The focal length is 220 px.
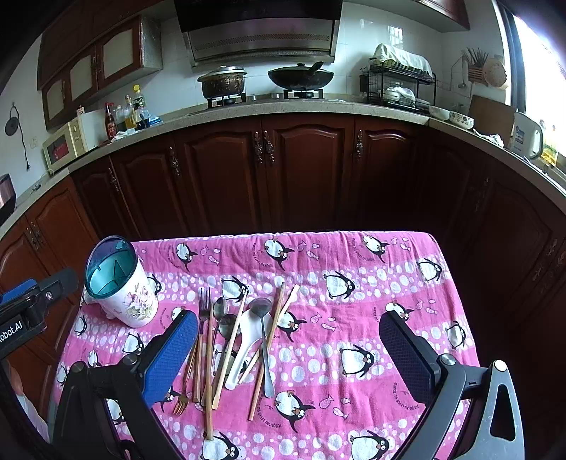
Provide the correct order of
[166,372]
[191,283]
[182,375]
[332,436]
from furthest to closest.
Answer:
[191,283]
[182,375]
[332,436]
[166,372]

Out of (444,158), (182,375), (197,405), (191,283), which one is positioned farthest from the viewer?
(444,158)

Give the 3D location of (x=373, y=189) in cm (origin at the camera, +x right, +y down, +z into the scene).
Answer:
(45.2, -31.6, 101.9)

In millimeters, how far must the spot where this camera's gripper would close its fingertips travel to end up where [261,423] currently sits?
211

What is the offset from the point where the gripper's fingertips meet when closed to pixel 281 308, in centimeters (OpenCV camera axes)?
(-0.8, 6.1, 23.5)

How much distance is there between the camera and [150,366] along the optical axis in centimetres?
6.4

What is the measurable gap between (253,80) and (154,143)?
75.8 centimetres

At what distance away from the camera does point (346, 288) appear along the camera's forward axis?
0.380 meters

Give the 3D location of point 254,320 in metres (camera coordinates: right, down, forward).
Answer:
(-0.051, 0.113, 0.346)

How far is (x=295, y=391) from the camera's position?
25.4cm

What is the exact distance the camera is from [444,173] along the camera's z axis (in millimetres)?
748

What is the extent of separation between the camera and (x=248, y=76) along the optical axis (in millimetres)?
1036

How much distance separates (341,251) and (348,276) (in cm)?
5.1

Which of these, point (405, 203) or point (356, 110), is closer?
point (356, 110)

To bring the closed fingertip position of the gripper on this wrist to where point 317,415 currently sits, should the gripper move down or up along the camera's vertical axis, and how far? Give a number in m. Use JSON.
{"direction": "down", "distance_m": 0.178}

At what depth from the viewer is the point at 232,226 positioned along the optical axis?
1140 mm

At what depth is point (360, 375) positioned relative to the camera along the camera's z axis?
0.263 meters

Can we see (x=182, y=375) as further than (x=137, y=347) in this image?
No

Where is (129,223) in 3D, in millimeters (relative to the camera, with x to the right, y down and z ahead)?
(-929, -167, 1051)

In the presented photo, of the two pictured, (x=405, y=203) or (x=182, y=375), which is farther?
(x=405, y=203)

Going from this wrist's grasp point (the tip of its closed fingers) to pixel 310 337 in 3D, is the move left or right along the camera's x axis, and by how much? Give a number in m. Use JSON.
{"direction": "right", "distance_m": 0.039}

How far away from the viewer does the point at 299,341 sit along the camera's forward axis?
31.7cm

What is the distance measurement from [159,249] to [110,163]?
85.9 cm

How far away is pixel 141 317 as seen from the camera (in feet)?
1.070

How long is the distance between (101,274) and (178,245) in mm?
183

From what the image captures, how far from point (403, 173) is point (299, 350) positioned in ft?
3.389

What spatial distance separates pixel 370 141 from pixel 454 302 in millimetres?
810
